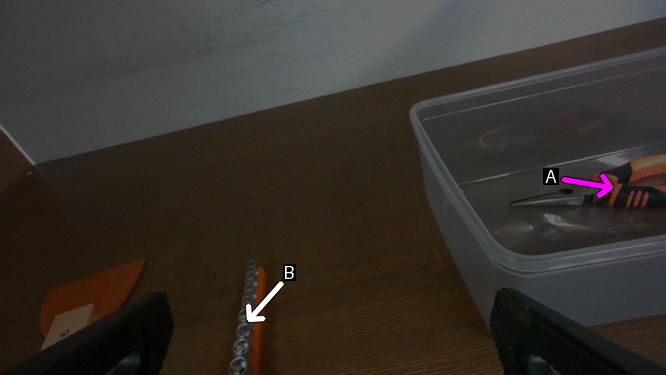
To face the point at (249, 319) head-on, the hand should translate 6.7 cm to the left and 13.9 cm down.
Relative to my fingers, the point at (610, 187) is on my right.
